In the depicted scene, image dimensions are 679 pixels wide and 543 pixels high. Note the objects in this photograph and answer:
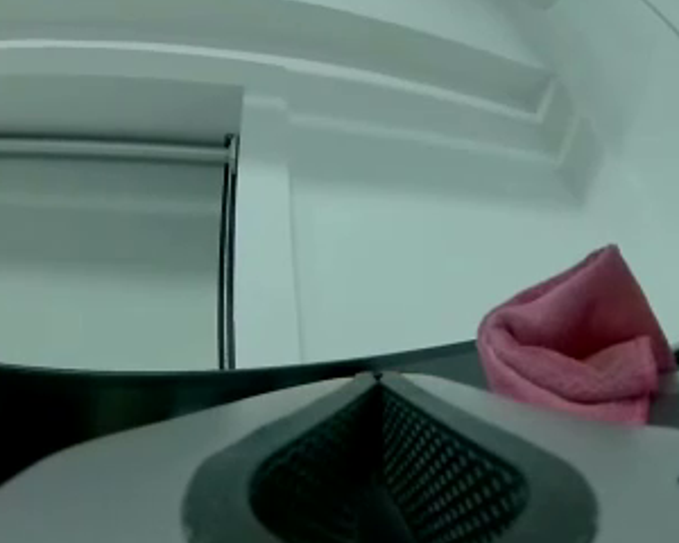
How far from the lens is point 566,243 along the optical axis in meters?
0.803

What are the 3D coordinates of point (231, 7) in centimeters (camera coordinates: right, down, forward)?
(-26.4, -58.7, 62.2)

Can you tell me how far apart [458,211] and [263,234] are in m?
0.420

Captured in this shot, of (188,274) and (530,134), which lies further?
(530,134)

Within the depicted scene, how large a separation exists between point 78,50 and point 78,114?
0.176m

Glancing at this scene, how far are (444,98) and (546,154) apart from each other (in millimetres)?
401

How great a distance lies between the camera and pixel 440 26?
2.340ft

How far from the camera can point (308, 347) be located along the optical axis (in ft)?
1.747

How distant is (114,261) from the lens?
25.50 inches

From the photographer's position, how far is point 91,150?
0.683m

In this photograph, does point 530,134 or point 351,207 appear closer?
point 351,207

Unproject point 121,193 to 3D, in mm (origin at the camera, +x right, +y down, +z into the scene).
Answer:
(-487, -155, 684)

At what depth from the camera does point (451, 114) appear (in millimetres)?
787

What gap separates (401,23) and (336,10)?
0.545 feet

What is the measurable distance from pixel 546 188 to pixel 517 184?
0.124 metres

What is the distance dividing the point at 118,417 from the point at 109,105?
821 millimetres

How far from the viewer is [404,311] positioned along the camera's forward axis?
60.4 cm

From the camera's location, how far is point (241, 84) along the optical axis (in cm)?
66.0

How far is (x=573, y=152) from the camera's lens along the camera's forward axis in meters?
0.923

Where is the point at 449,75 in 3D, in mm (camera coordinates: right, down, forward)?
(307, -547, 823)
